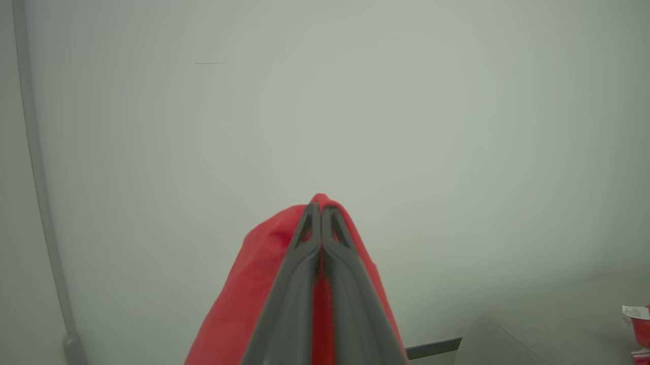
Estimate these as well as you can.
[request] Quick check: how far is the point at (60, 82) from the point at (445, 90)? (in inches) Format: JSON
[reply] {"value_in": 37.5}
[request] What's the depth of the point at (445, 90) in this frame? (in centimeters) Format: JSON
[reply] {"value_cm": 70.7}
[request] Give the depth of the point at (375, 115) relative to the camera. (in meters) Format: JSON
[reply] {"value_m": 0.680}
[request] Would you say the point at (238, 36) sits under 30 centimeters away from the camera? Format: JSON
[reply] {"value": false}
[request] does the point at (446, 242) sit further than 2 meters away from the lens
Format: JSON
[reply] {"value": false}
